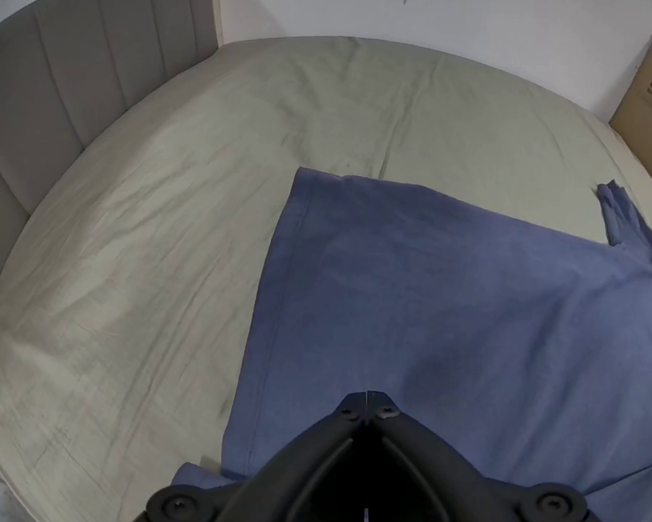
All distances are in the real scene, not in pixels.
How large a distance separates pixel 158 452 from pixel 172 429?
0.02 m

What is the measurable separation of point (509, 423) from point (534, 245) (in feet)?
0.53

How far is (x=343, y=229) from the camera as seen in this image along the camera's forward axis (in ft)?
0.70

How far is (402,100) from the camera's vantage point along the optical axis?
376mm

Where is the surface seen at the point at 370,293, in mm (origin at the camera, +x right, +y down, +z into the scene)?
(30, 22, 184)

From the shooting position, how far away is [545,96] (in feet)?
1.80

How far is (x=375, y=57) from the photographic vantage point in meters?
0.54

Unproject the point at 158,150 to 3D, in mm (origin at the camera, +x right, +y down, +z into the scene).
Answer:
(-233, -153, 316)

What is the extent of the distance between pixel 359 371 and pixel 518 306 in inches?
5.26

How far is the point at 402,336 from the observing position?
0.545ft

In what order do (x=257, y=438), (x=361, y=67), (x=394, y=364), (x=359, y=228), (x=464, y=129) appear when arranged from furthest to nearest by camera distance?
1. (x=361, y=67)
2. (x=464, y=129)
3. (x=359, y=228)
4. (x=394, y=364)
5. (x=257, y=438)

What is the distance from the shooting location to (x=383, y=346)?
16.3cm

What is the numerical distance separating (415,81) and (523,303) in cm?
46.6

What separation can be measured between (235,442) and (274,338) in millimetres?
71

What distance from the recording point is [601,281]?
0.18 meters

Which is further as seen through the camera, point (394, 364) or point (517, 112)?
point (517, 112)

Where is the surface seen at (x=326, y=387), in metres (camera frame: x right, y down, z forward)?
(-0.001, 0.074, 0.150)

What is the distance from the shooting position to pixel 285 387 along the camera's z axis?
0.15m

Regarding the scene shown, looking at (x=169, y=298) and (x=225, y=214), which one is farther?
(x=225, y=214)

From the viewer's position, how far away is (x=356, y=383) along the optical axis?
151mm

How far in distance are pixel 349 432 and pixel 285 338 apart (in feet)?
0.33

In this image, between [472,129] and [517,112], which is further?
[517,112]

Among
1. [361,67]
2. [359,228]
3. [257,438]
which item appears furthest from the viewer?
[361,67]
